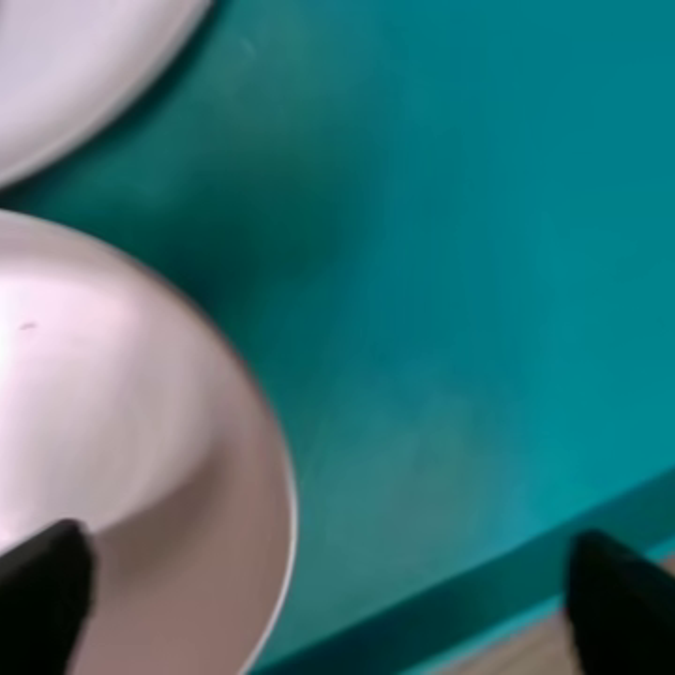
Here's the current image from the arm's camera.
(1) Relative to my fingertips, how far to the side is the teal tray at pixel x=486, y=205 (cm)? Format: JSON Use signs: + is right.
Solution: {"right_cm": 4.1}
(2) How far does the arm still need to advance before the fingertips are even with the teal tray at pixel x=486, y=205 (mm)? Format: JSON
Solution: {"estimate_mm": 88}
